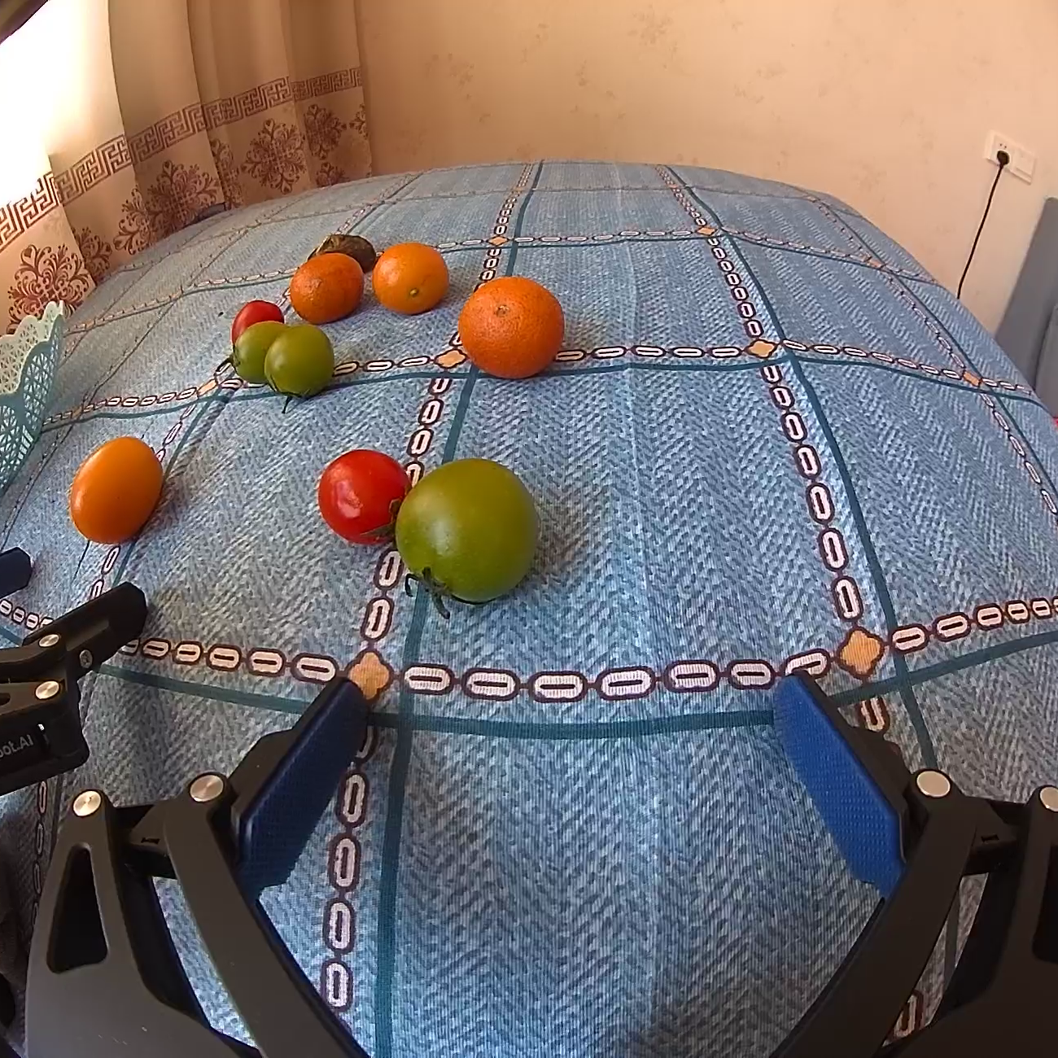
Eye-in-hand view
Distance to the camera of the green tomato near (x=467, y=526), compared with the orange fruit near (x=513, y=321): closer.
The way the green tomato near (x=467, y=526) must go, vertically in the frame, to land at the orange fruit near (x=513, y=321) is up.
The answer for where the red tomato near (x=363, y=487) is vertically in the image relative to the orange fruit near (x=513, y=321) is down.
